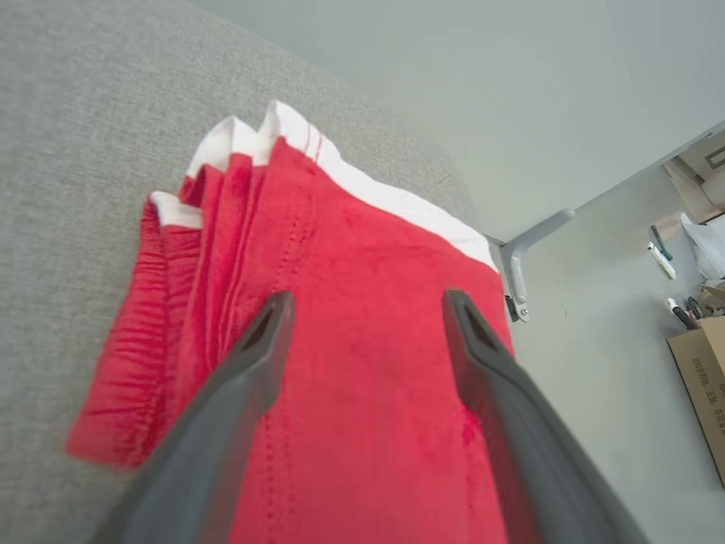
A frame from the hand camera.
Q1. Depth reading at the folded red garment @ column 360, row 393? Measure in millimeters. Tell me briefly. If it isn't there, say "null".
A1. Roughly 124 millimeters from the viewpoint.

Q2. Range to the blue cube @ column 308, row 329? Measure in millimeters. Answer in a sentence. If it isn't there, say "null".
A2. null

